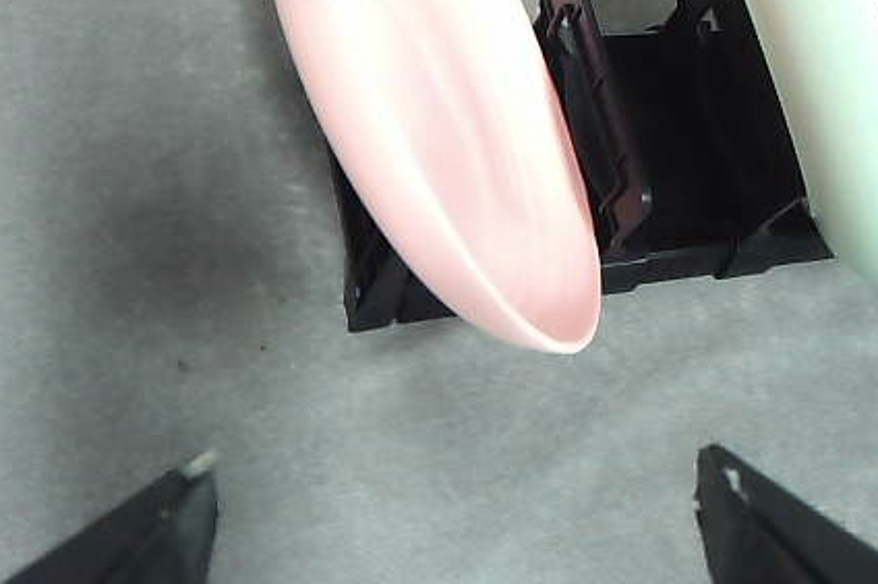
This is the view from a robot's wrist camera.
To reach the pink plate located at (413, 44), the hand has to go left.
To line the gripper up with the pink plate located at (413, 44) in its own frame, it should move 0.7 inches left and 0.9 inches up.
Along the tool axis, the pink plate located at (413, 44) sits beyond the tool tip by 9.2 inches.
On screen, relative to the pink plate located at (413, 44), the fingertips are lower.
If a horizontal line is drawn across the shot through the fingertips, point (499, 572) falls below it.
